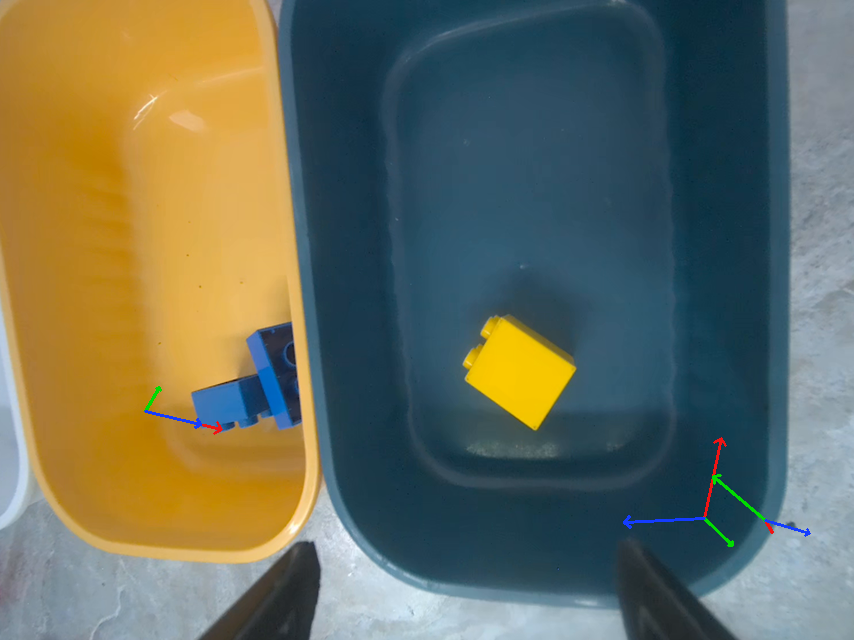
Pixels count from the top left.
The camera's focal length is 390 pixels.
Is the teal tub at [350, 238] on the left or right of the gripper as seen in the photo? left
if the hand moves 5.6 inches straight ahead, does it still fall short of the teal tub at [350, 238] no
